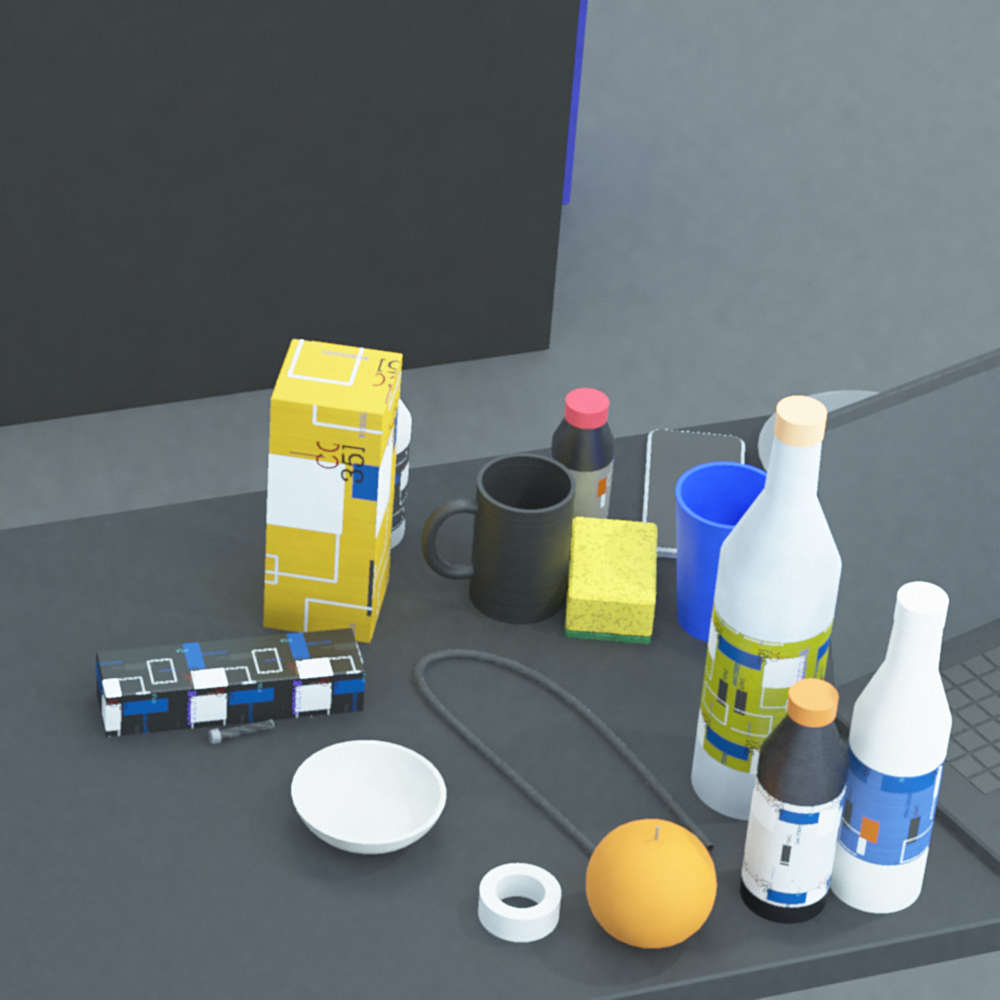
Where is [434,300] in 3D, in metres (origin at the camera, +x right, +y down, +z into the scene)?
(-0.078, -0.238, 4.293)

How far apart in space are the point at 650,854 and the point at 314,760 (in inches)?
9.70

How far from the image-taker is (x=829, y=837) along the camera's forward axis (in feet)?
7.322

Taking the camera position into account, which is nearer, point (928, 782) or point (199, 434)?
point (928, 782)

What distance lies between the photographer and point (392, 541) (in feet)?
8.338

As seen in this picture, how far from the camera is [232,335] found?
13.867 ft

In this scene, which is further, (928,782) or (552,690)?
(552,690)

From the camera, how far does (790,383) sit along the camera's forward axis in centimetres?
437.7

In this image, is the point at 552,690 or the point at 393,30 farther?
the point at 393,30

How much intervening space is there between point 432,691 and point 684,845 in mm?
278

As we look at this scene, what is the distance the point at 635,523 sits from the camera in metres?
2.524

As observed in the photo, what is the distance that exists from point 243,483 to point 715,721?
1893 mm

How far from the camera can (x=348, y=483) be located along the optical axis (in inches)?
93.71

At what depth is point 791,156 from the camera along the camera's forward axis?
4.800m

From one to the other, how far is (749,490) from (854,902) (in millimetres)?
330

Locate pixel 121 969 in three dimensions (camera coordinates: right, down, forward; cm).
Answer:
(-23.1, 28.6, 219.4)

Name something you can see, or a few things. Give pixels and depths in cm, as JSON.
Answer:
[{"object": "mug", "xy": [513, 538], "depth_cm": 244.2}, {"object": "box", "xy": [331, 488], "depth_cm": 238.5}]

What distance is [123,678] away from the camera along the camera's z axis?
2.357 metres
